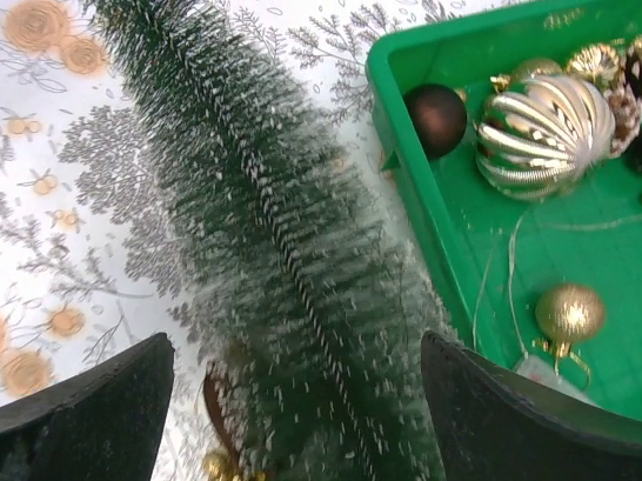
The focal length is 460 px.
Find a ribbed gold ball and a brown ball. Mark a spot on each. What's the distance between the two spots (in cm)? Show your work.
Ribbed gold ball: pixel (542, 128), depth ≈ 25.7 cm
Brown ball: pixel (436, 117), depth ≈ 27.9 cm
Offset across the image ≈ 5.5 cm
Depth offset = 27.9 - 25.7 = 2.2 cm
Total distance = √(offset across the image² + depth offset²) = √(5.5² + 2.2²) = 5.9 cm
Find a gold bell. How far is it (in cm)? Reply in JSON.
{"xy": [219, 462], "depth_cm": 25.1}
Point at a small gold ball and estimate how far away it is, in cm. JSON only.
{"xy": [569, 314], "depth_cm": 27.4}
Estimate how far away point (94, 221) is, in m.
0.301
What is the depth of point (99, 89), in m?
0.317
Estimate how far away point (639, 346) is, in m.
0.306
